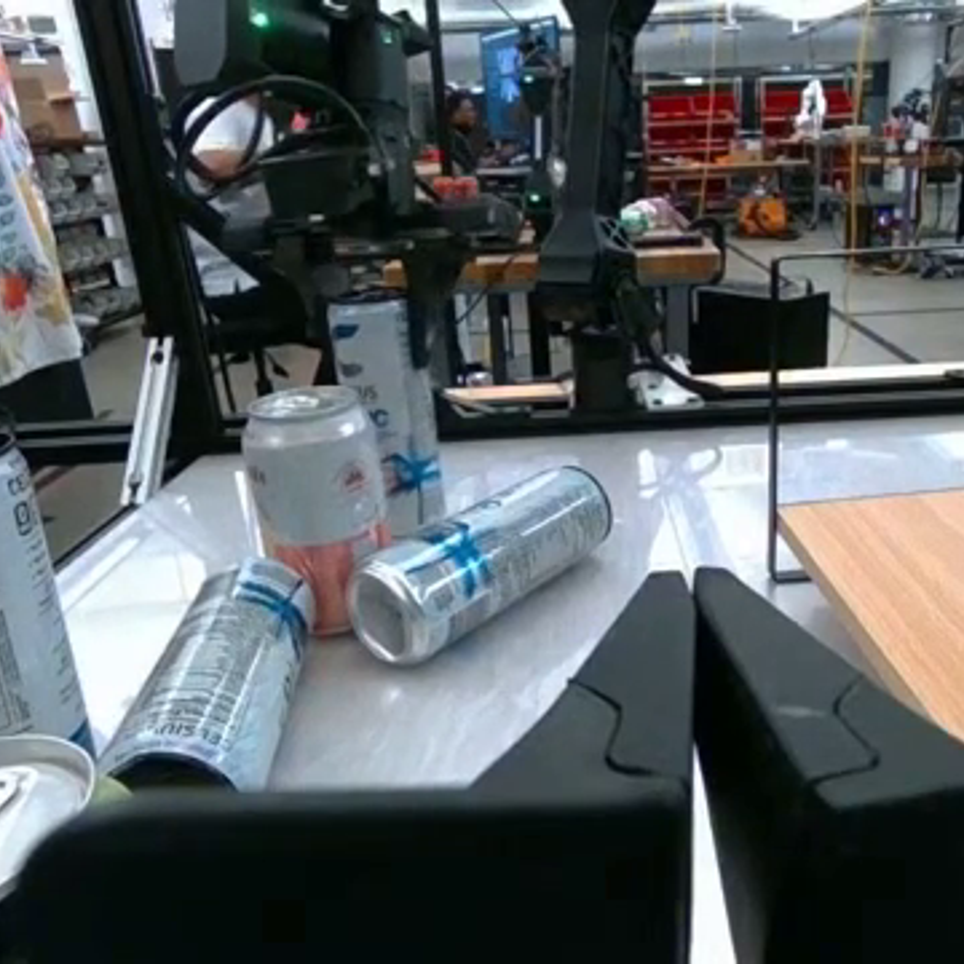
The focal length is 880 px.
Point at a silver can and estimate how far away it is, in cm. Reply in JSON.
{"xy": [204, 724], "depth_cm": 31.4}
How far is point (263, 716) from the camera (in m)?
0.348
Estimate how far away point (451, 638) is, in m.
0.433
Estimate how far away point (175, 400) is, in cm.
75.4
